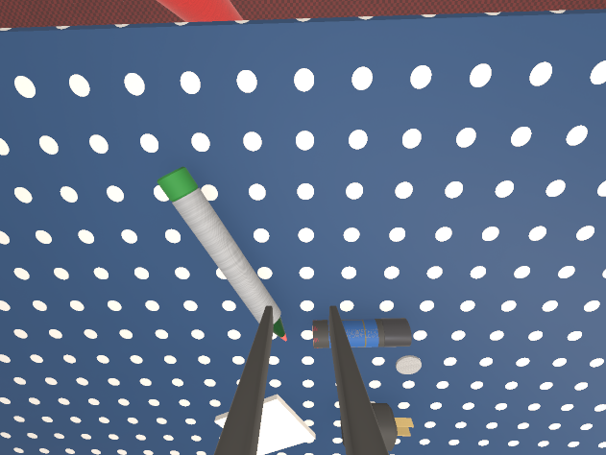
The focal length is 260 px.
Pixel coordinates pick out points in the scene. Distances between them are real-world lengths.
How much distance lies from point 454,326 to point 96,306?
26.1cm

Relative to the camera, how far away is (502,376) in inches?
8.19

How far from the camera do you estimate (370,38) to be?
0.381ft

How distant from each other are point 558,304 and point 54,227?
0.336m

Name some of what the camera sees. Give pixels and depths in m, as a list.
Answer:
- coin (408, 365): 0.202 m
- marker (219, 244): 0.144 m
- battery (366, 332): 0.170 m
- tile (278, 426): 0.235 m

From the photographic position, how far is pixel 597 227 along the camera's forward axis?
153 mm

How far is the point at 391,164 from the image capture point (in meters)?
0.139

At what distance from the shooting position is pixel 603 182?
0.142 metres

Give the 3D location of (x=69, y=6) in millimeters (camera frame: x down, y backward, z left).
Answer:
(-716, -815, 754)

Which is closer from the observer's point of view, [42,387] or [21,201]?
[21,201]

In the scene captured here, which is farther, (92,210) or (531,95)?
(92,210)

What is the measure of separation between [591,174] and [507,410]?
20.9 cm

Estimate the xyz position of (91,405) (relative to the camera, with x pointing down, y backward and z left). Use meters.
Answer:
(0.163, -0.234, 0.194)

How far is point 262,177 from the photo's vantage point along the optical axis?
0.470ft

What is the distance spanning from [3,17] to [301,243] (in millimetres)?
1383

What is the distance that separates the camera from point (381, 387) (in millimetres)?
216

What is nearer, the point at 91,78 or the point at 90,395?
the point at 91,78

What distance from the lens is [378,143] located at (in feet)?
0.442
